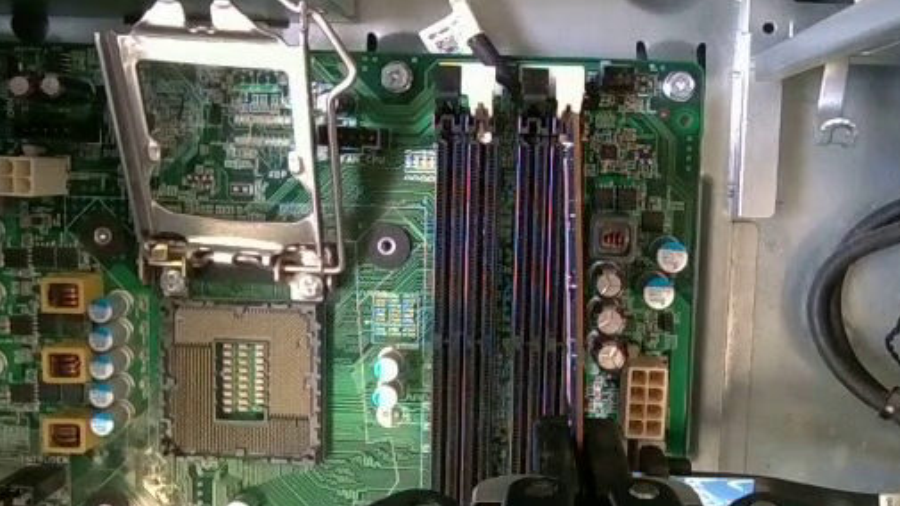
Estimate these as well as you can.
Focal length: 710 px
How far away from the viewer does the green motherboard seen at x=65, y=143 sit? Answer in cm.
About 18.0cm.
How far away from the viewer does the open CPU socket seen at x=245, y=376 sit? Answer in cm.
About 18.4cm.
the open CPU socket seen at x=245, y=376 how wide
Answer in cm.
It measures about 4.0cm.
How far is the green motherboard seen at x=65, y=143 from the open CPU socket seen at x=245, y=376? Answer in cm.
approx 7.6cm
